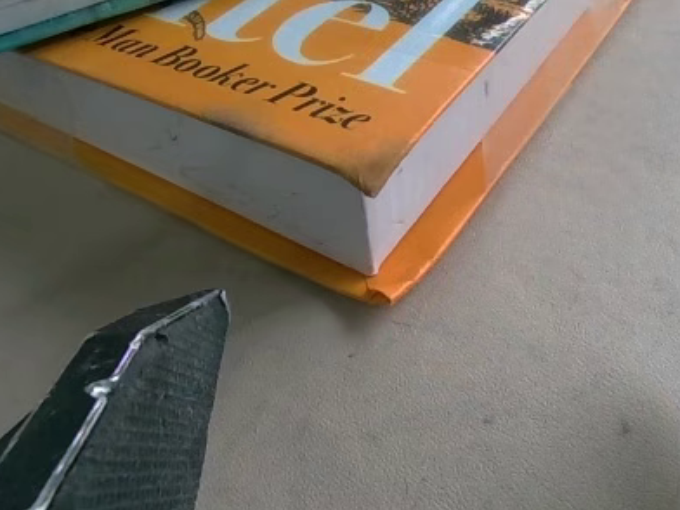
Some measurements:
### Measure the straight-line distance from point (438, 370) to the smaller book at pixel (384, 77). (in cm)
I get 5.3 cm.

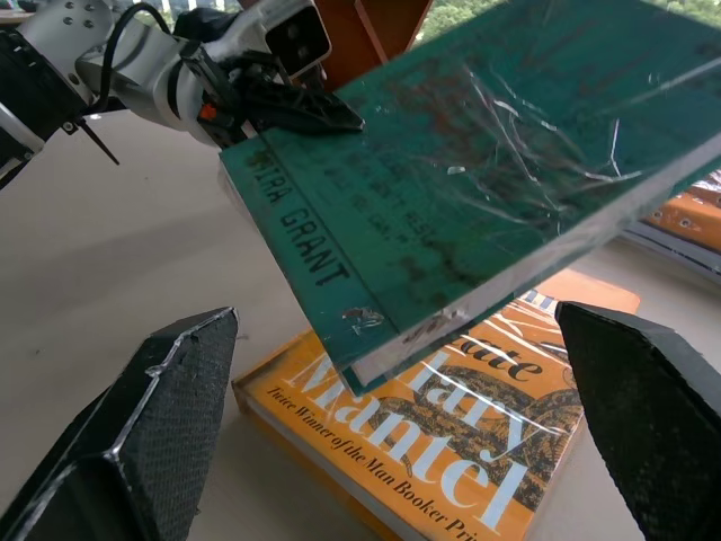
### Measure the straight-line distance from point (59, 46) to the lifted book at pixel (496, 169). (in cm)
I get 29.1 cm.

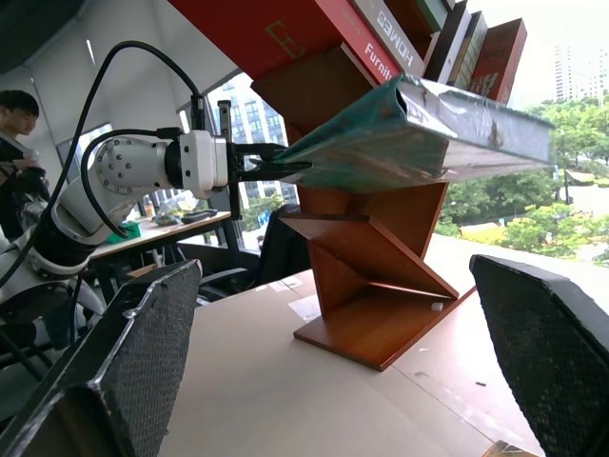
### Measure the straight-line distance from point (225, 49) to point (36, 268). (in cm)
I get 30.8 cm.

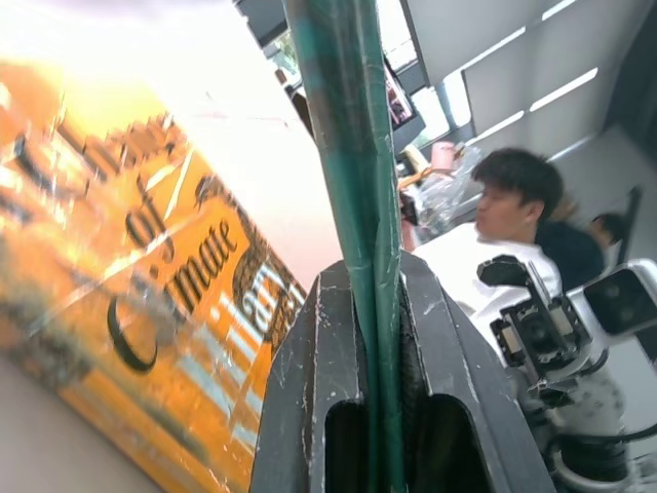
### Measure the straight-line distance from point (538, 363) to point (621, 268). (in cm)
I get 8.3 cm.

